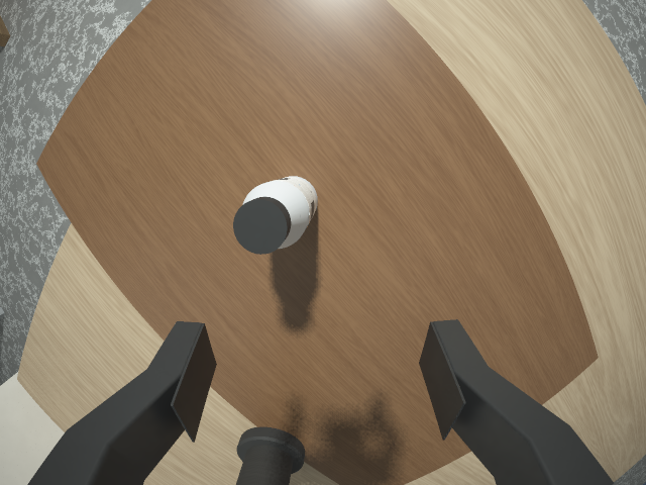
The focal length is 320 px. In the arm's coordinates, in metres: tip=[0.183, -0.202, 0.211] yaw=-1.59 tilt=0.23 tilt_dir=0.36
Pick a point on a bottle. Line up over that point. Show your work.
Bottle: pixel (272, 216)
Going straight down, the gripper lands at: (334, 229)
Gap right in the image ~ -0.030 m
Gap up in the image ~ 0.030 m
Image right, in the arm's axes = (cos(yaw), sin(yaw)) = (cos(-1.59), sin(-1.59)) = (-0.019, -1.000)
Image up, in the arm's axes = (-sin(yaw), cos(yaw)) = (1.000, -0.019)
Move = gap right * image right + gap up * image up = -0.030 * (-0.019, -1.000) + 0.030 * (1.000, -0.019) = (0.031, 0.029) m
New position = tip + move = (0.183, -0.202) + (0.031, 0.029) = (0.214, -0.173) m
Length of the move = sqrt(0.031**2 + 0.029**2) = 0.042 m
Lined up before moving (within 0.02 m)? 0.042 >= 0.02, so no
